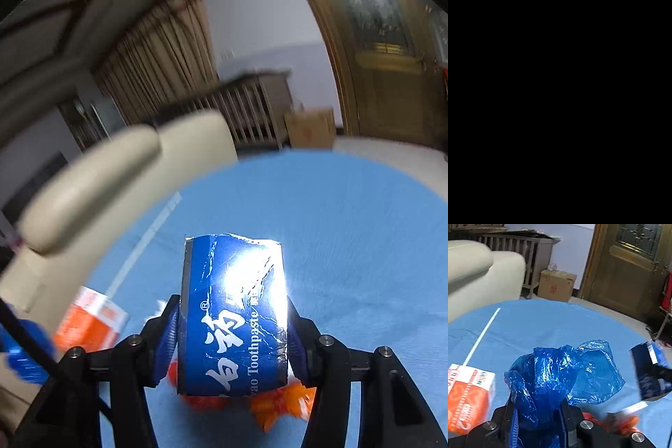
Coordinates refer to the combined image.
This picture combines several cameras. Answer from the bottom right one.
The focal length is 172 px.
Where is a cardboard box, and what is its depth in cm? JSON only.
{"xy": [556, 284], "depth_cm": 221.2}
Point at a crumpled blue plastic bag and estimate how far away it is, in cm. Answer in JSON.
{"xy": [557, 378], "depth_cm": 9.7}
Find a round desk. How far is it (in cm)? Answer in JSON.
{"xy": [552, 322], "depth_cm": 60.8}
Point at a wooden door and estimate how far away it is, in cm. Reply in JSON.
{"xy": [650, 249], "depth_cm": 182.3}
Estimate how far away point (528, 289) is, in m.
2.213
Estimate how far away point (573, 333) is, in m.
0.575
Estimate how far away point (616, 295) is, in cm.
247.7
